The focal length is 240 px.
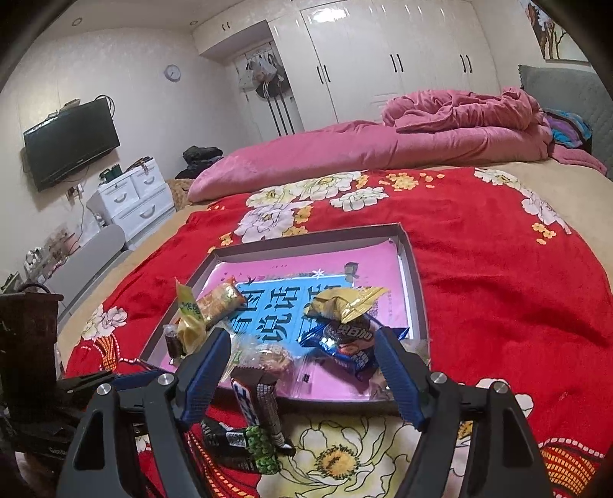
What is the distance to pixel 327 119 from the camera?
2.224 metres

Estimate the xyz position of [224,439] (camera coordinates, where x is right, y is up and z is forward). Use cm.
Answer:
(-5.8, -12.6, 13.2)

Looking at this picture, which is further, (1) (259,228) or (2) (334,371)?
(1) (259,228)

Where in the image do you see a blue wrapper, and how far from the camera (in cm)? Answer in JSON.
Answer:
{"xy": [345, 345], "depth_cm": 18.3}

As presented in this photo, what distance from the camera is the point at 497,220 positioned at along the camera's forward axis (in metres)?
0.253

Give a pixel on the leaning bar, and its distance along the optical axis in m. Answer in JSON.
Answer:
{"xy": [255, 402], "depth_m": 0.138}

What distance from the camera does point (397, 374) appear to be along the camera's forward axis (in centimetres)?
8.5

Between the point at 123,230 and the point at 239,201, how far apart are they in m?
1.113

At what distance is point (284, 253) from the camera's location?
35.2 centimetres

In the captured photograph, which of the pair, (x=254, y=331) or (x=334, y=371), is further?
(x=254, y=331)

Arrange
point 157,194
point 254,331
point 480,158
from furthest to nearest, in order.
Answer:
point 157,194 → point 480,158 → point 254,331

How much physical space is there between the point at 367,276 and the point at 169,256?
441mm

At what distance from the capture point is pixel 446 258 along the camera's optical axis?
0.243 meters

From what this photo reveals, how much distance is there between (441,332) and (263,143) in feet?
2.667

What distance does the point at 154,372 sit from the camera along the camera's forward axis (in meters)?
0.179

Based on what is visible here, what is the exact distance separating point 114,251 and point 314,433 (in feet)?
4.886

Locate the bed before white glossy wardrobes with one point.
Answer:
[383, 58]

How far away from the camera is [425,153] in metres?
0.527

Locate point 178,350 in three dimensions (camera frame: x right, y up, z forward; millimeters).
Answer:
(-143, -94, 231)

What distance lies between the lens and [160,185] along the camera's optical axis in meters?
1.435

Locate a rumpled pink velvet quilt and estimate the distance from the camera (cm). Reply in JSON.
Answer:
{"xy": [422, 130], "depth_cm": 53.1}
